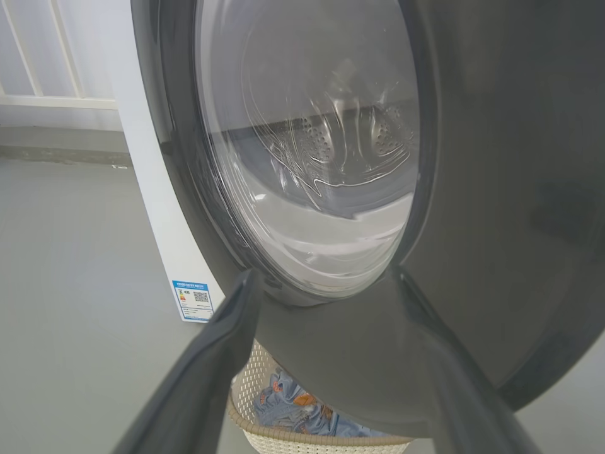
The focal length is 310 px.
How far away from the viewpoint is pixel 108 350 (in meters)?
0.64

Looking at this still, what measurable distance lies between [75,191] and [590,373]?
5.362 feet

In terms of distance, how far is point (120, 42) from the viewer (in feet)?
1.33

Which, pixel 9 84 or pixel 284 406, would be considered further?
pixel 9 84

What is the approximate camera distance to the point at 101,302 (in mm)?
750

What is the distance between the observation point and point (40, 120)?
147.5 cm

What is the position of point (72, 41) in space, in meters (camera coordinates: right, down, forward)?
(-0.836, -0.676, 1.219)

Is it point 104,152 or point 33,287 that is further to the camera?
point 104,152

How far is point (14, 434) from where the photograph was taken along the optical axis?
50.6 cm

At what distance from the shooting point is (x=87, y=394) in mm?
565

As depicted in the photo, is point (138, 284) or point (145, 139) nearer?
point (145, 139)

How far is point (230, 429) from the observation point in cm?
49.8

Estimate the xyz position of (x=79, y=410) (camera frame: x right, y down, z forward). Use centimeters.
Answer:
(-38.0, 31.3, 54.1)

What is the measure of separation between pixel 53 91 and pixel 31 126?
12.16 inches

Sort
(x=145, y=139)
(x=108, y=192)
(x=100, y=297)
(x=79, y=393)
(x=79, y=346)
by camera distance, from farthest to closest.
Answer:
(x=108, y=192), (x=100, y=297), (x=79, y=346), (x=79, y=393), (x=145, y=139)

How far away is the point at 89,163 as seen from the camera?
144.0 centimetres

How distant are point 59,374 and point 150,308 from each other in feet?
0.64

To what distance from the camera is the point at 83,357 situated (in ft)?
2.06

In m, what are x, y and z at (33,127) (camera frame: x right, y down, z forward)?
(-1.211, -0.450, 1.509)

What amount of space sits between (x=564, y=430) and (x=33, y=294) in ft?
3.78

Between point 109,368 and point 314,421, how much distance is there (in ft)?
1.34

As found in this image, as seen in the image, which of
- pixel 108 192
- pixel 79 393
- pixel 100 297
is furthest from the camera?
pixel 108 192

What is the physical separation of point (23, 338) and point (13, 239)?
1.407 feet
